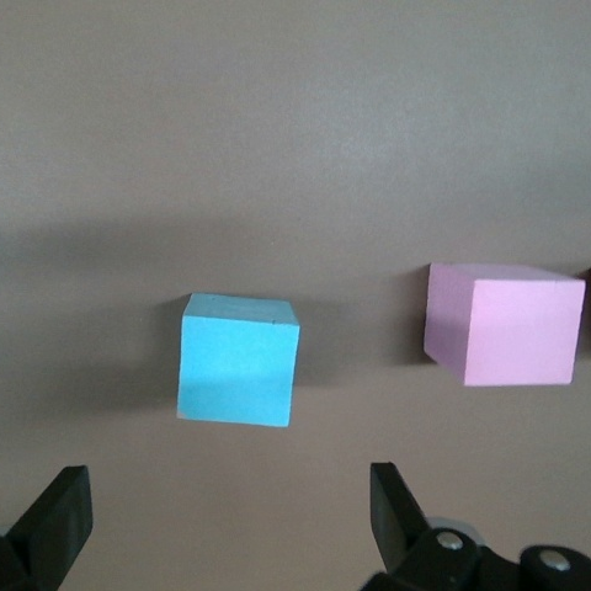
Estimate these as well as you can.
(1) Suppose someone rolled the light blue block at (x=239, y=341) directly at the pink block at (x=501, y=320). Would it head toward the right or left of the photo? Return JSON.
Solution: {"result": "right"}
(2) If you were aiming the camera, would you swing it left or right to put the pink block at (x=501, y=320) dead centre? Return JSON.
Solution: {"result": "right"}
